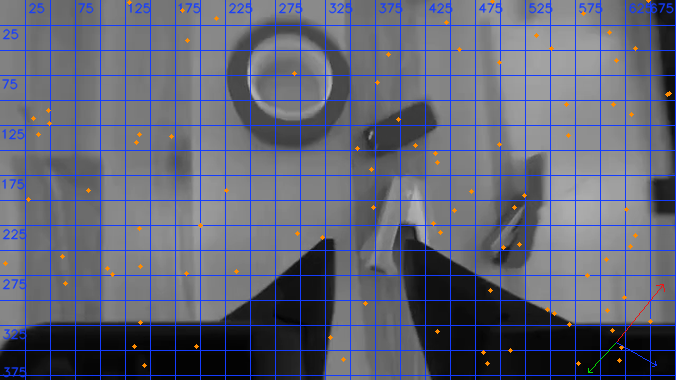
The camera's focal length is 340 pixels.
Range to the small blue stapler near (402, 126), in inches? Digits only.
7.2
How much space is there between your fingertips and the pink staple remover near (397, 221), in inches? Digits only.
3.1
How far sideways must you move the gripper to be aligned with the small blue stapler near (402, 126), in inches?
0.9 right
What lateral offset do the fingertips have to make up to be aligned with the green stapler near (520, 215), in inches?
3.8 right
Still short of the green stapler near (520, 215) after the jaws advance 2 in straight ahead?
Yes.
